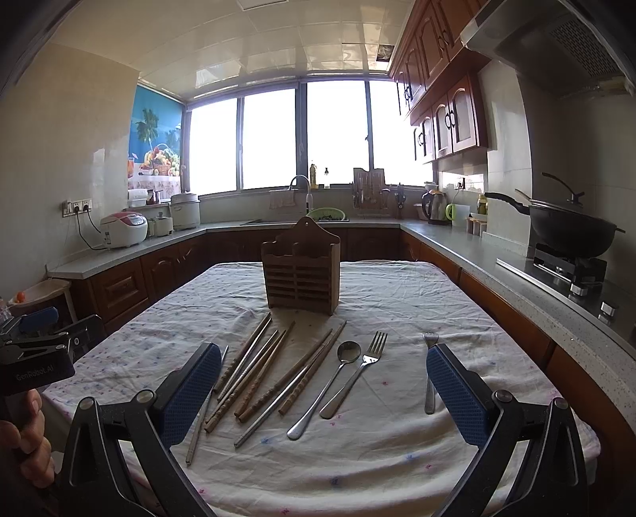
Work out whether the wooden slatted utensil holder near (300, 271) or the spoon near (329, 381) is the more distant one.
The wooden slatted utensil holder

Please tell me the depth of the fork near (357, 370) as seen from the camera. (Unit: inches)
12.3 inches

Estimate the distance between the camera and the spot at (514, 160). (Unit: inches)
26.4 inches

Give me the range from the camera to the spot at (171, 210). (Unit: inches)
66.6 inches

